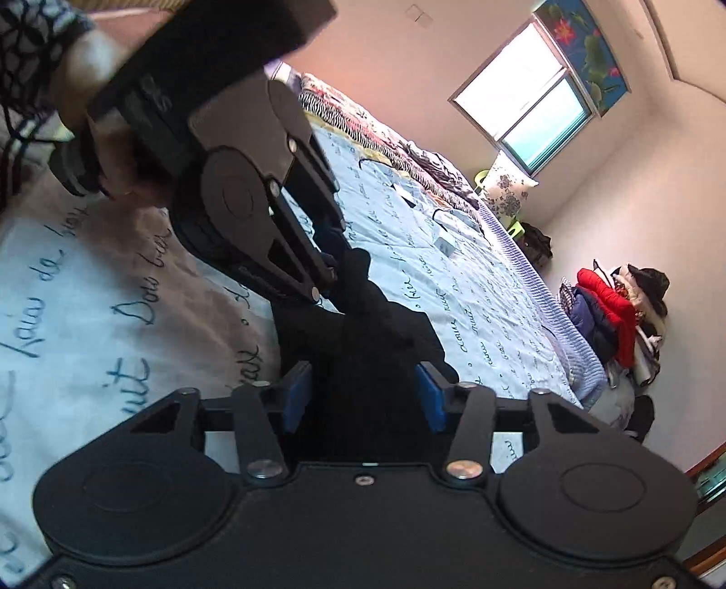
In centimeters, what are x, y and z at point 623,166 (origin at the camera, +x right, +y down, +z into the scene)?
(243.4, -120.7, 235.7)

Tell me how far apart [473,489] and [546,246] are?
3.177 meters

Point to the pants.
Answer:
[368, 345]

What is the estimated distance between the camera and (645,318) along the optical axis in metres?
1.645

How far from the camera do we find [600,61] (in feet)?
5.970

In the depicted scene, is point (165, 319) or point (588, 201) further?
point (588, 201)

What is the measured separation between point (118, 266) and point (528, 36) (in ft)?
9.184

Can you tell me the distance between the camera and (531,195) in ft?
8.921

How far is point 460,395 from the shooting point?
0.098 meters

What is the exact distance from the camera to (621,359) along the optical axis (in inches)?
64.32

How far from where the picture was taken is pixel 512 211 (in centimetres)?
241.8

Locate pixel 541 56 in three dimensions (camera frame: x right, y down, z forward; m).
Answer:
(1.331, -1.810, 1.853)

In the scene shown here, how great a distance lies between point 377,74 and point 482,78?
78.0cm

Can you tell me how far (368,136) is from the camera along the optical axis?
1039 millimetres

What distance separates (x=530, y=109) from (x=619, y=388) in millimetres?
2137

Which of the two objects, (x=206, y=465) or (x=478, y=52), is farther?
(x=478, y=52)

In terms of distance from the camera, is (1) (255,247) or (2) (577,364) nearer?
(1) (255,247)

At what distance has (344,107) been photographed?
1.140 meters
